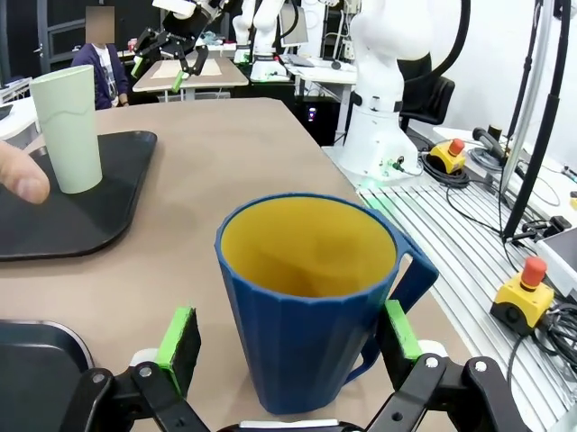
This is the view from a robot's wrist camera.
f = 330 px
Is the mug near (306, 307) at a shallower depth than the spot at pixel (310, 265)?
Yes
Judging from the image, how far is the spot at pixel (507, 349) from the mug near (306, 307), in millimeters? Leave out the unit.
433
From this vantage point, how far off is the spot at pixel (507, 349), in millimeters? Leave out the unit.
369
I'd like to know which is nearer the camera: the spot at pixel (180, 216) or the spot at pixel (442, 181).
spot at pixel (180, 216)
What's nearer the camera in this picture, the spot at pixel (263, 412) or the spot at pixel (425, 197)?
spot at pixel (263, 412)
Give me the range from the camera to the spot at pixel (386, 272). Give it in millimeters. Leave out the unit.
138
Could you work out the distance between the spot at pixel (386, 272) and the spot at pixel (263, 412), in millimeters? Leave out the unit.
119
